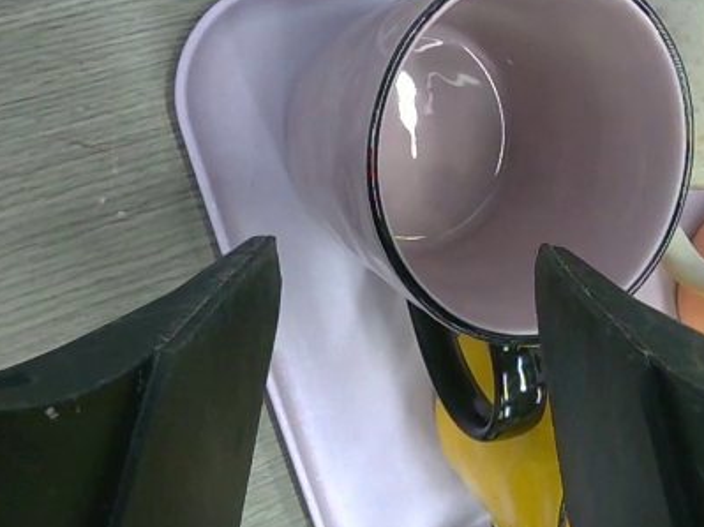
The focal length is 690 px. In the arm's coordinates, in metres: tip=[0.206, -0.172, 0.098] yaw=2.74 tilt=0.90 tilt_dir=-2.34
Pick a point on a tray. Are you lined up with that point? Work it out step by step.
Tray: at (401, 526)
Where the gripper would land if lowered straight down: (400, 253)
Error right in the image ≈ 0.038 m
Error up in the image ≈ -0.115 m
Image right, in the arm's axes = (cos(yaw), sin(yaw)) = (cos(2.74), sin(2.74)) = (-0.920, 0.391)
Image up, in the arm's axes = (-sin(yaw), cos(yaw)) = (-0.391, -0.920)
Move = error right × image right + error up × image up = 0.038 × (-0.920, 0.391) + (-0.115) × (-0.391, -0.920) = (0.010, 0.121) m
New position = tip + move = (0.206, -0.172) + (0.010, 0.121) = (0.216, -0.051) m
Distance to move = √(0.010² + 0.121²) = 0.121 m
Lined up (within 0.02 m)? 0.121 ≥ 0.02, so no
